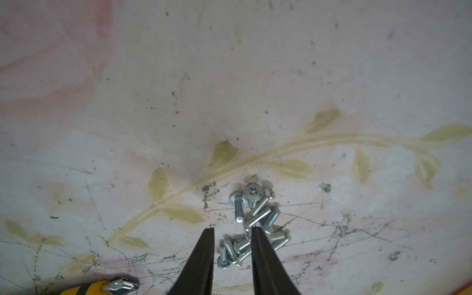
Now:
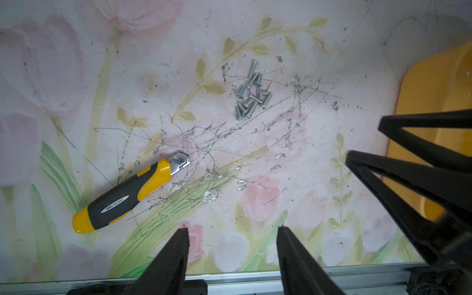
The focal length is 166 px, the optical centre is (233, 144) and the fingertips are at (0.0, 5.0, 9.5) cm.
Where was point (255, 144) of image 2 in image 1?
[243, 278]
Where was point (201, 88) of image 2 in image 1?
[159, 211]
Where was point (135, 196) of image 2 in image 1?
out of view
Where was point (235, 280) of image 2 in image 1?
out of view
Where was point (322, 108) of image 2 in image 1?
[370, 256]
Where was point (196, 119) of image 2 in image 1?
[150, 247]
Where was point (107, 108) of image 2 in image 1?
out of view
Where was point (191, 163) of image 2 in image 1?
[143, 285]
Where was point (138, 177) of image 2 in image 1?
out of view
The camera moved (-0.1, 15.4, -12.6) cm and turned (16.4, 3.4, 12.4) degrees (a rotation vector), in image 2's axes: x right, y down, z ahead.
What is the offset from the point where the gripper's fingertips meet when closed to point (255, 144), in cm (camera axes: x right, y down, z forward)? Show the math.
Match in image 1: (243, 278)
Lens distortion: small
Without the rotation = (243, 278) rotated by (-16.4, -3.4, -12.4) degrees = (280, 374)
Parallax in y = 374 − 144 = 230 px
Pixels from centre = 374 − 144 = 230 px
Depth = (focal length × move down − pixels from centre × move ahead) ÷ parallax = (166 × 15.4 − 230 × (-12.6)) ÷ 230 = (2556.4 − (-2898)) ÷ 230 = 5454.4 ÷ 230 = 23.7 cm
Right of the camera = (x − centre x) × depth ÷ focal length = (255 − 233) × 23.7 ÷ 166 = 3.1 cm
Down from the camera = (y − centre y) × depth ÷ focal length = (144 − 144) × 23.7 ÷ 166 = 0.0 cm
Offset = (right, down, depth) − fingertips = (3.1, 0.0, 23.7) − (0.0, 5.0, 9.5) = (3.1, -5.0, 14.2) cm
Would closing now pinch that exact spot? no
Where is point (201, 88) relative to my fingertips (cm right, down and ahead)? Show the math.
Match in image 1: (159, 211)
Lens distortion: small
Without the rotation = (159, 211) rotated by (-16.4, -3.4, -12.4) degrees = (156, 299)
Parallax in y = 299 − 88 = 211 px
Pixels from centre = 299 − 144 = 155 px
Depth = (focal length × move down − pixels from centre × move ahead) ÷ parallax = (166 × 15.4 − 155 × (-12.6)) ÷ 211 = (2556.4 − (-1953)) ÷ 211 = 4509.4 ÷ 211 = 21.4 cm
Right of the camera ≈ -4.1 cm
Down from the camera ≈ -6.8 cm
Offset = (right, down, depth) − fingertips = (-4.1, -6.8, 21.4) − (0.0, 5.0, 9.5) = (-4.1, -11.8, 11.9) cm
Would closing now pinch that exact spot? no
